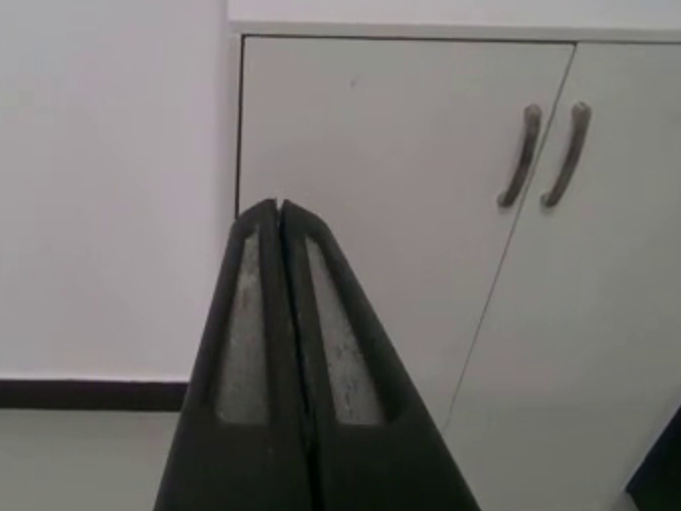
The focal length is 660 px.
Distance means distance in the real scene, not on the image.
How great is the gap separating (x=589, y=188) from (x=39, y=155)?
21.87 inches

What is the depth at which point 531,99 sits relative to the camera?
1.592ft

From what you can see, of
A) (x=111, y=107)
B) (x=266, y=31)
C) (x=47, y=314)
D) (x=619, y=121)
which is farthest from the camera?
(x=47, y=314)

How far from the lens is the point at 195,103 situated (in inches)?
27.68

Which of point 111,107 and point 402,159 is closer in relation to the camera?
point 402,159

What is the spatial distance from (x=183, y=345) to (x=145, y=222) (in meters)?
0.212

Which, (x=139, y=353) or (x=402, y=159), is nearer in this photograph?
(x=402, y=159)

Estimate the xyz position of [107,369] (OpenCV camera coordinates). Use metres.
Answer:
(-0.344, 0.167, 0.935)

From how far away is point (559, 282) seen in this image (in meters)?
0.601

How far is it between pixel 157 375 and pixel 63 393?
5.79 inches

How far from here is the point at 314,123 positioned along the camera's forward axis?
1.508 feet

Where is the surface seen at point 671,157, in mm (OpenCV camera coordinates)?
(239, -72, 536)

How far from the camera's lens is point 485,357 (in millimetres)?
648

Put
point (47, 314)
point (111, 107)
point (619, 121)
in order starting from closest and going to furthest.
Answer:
point (619, 121) < point (111, 107) < point (47, 314)

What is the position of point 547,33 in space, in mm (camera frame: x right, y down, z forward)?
(130, -144, 457)

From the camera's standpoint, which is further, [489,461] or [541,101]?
[489,461]

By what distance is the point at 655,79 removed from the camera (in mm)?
494

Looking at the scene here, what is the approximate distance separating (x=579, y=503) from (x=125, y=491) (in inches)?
22.70

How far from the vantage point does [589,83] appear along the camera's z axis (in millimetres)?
486

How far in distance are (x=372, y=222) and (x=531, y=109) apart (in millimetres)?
135

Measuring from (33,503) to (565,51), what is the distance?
0.834 m

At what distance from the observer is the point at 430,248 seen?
55.4 centimetres

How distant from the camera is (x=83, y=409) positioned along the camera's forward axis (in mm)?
968
